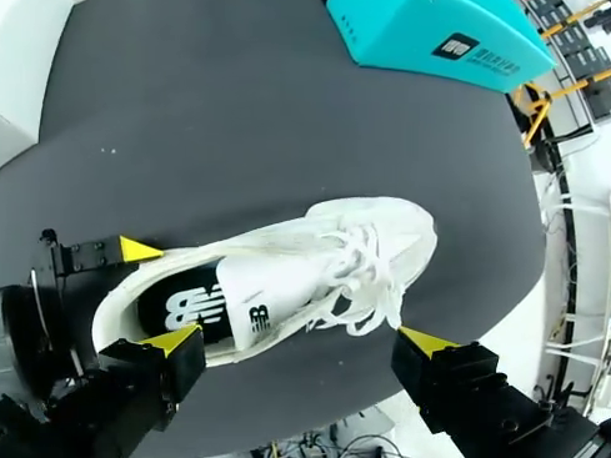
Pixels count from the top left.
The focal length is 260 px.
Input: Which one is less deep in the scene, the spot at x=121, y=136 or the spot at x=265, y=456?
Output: the spot at x=121, y=136
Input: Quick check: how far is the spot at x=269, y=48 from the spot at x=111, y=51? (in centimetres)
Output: 20.8 cm
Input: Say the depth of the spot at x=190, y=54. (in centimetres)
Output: 23.6 cm
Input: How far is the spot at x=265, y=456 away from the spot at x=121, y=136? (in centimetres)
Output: 112.3 cm
